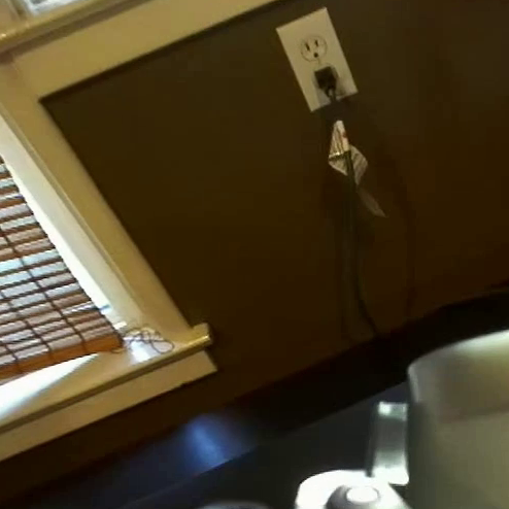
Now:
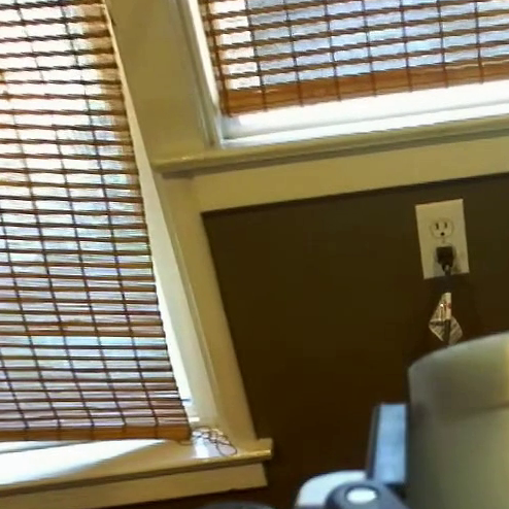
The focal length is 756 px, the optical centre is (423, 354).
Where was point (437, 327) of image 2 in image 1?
[338, 161]
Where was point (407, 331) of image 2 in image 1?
[311, 175]
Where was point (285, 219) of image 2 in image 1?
[137, 83]
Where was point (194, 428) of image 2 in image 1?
[123, 333]
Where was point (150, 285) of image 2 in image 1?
[17, 196]
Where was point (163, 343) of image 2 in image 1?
[55, 255]
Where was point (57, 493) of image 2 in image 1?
[5, 435]
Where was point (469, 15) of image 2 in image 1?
out of view
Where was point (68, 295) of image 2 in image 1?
out of view
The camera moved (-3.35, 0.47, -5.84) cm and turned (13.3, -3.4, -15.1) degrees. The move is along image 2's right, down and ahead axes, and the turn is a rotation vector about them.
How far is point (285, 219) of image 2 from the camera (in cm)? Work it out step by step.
Match in image 1: (137, 83)
Lens distortion: small
Corrected for the turn = (137, 83) rotated by (-13.3, 3.4, 15.1) degrees = (254, 217)
Disparity in x = 254 − 285 = -31 px
Pixels from centre = 254 − 423 = -169 px
Depth = (focal length × move right − pixels from centre × move ahead) / disparity = (756 × (-3.35) − (-169) × (-5.84)) / (-31) = (-2532.6 − 986.96) / (-31) = -3519.56 / (-31) = 113.5 cm
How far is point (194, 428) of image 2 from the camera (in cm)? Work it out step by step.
Match in image 1: (123, 333)
Lens distortion: small
Corrected for the turn = (123, 333) rotated by (-13.3, 3.4, 15.1) degrees = (164, 436)
Disparity in x = 164 − 194 = -30 px
Pixels from centre = 164 − 423 = -259 px
Depth = (focal length × move right − pixels from centre × move ahead) / disparity = (756 × (-3.35) − (-259) × (-5.84)) / (-30) = (-2532.6 − 1512.56) / (-30) = -4045.16 / (-30) = 134.8 cm
